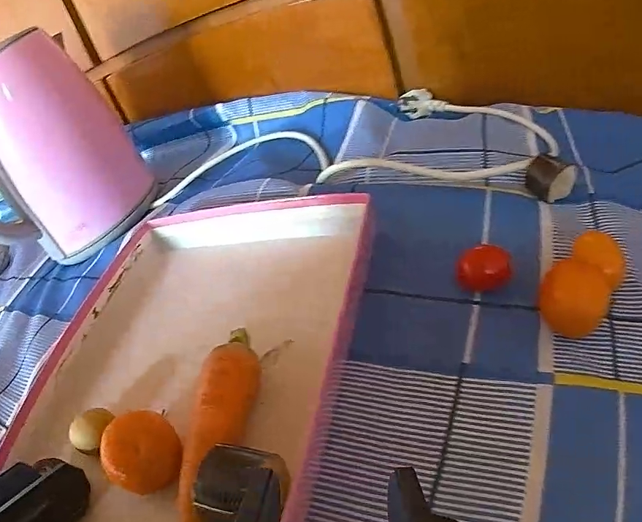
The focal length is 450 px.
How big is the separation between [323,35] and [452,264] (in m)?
0.31

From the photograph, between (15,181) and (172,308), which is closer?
(172,308)

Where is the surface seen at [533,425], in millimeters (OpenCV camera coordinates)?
(93, 68, 170)

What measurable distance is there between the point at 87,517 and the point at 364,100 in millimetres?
424

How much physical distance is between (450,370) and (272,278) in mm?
133

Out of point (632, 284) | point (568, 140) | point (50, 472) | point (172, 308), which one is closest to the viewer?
point (50, 472)

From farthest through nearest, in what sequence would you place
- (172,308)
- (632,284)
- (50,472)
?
(172,308)
(632,284)
(50,472)

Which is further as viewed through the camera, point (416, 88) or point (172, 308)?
point (416, 88)

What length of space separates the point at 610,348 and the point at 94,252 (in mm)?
434

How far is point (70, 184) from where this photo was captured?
37.6 centimetres

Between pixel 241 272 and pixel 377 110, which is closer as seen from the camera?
pixel 241 272

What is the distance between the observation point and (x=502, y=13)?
359mm

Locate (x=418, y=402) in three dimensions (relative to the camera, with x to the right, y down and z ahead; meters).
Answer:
(0.046, 0.064, 0.197)

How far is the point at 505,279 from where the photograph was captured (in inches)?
9.11

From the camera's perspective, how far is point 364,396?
207 millimetres

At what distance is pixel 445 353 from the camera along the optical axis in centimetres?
21.5

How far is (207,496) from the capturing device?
0.488 ft

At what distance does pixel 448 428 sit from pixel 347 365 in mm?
64

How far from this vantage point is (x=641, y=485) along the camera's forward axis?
13.1 centimetres

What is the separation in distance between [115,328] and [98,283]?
3.6 centimetres

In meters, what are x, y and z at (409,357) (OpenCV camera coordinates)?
(0.044, 0.048, 0.218)

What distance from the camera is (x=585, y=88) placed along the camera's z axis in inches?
14.58

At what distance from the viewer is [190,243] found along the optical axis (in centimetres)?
34.8
